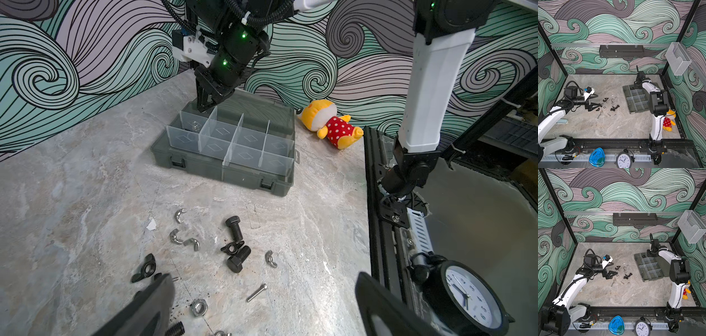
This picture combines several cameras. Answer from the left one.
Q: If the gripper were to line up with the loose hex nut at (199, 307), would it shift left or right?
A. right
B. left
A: B. left
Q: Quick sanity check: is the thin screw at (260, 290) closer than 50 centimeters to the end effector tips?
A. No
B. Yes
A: B. Yes
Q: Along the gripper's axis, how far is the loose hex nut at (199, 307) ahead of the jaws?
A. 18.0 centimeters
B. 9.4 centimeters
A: B. 9.4 centimeters
